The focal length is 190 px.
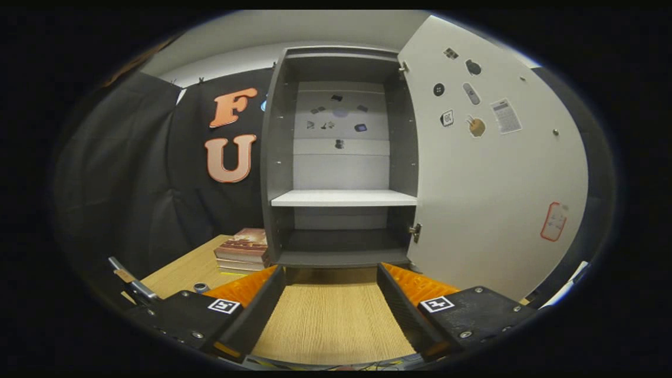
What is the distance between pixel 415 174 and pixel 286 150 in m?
0.440

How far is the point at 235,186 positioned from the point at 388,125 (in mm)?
845

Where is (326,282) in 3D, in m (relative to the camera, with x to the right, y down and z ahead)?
(-0.027, 0.319, 0.496)

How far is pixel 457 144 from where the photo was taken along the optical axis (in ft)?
0.922

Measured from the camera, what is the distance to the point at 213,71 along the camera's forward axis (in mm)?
827

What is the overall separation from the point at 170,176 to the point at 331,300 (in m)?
1.149

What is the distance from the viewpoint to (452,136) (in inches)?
11.48

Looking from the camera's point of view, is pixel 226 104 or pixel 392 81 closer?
pixel 392 81

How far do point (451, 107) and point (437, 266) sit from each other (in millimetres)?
381

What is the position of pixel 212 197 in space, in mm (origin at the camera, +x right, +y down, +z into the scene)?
(-705, 48, 898)

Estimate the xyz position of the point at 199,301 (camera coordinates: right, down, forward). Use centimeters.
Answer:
(-7.0, 6.5, 5.9)

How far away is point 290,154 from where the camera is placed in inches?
27.80

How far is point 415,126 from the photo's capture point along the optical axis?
0.480 metres

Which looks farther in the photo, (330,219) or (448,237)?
(330,219)

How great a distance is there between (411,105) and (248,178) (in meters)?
0.845

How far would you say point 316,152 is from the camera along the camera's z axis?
2.553 feet

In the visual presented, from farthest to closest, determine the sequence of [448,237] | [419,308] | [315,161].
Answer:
[315,161], [448,237], [419,308]

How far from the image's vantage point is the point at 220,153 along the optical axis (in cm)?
87.4

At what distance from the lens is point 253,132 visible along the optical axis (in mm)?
885

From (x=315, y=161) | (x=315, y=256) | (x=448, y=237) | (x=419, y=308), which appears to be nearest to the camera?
(x=419, y=308)

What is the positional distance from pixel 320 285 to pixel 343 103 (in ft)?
2.673

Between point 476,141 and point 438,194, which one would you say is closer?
point 476,141

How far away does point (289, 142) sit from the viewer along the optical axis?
69.0 cm
